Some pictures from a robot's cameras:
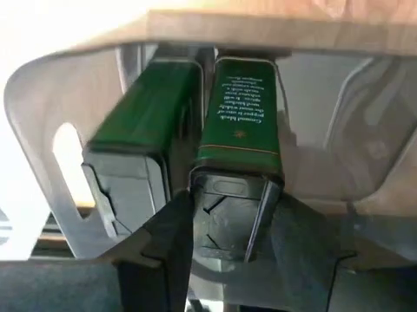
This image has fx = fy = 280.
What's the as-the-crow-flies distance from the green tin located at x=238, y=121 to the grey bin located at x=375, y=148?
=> 4.8 inches or so.
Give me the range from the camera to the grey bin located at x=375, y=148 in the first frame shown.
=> Close to 7.1 inches.
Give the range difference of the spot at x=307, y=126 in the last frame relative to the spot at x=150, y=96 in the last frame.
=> by 2.3 inches
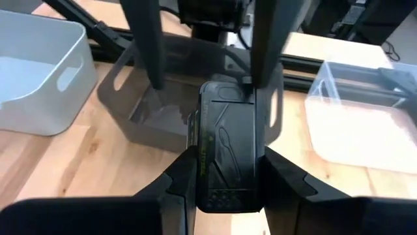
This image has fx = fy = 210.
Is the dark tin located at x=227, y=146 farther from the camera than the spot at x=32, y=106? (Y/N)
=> N
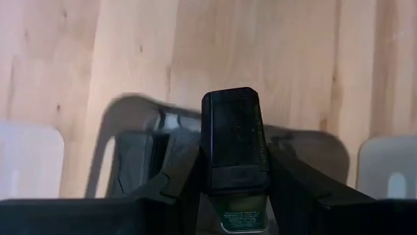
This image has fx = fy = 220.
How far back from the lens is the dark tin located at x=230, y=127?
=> It's about 4.1 inches away.
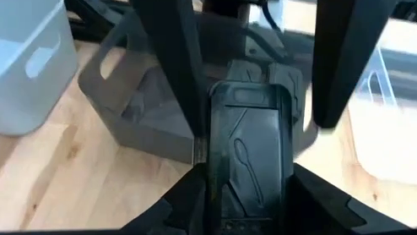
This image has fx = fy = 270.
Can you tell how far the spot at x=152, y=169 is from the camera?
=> It's 10.5 inches away.
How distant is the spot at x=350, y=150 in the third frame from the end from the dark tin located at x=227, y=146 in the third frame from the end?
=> Approximately 11.4 inches.
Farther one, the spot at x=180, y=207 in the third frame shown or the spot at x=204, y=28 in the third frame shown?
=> My answer is the spot at x=204, y=28 in the third frame shown.
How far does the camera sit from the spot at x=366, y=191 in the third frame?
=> Close to 8.9 inches.
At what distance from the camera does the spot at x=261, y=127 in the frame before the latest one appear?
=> Around 4.1 inches.
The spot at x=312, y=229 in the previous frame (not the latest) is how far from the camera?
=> The depth is 2.4 inches.
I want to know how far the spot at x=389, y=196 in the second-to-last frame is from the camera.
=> Its depth is about 7.6 inches.
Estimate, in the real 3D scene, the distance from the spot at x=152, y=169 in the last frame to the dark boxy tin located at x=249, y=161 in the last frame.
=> About 7.6 inches, straight-line.
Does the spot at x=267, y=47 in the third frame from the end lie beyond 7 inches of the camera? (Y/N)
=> N
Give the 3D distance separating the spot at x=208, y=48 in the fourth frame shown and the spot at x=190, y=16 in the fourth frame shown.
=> Around 9.9 inches.
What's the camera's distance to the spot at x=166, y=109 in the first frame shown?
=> 4.4 inches, roughly.
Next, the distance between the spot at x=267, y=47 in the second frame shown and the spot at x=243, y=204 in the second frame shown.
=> Looks like 2.5 inches.
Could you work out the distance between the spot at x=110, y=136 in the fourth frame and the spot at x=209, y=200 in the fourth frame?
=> Just about 8.7 inches.
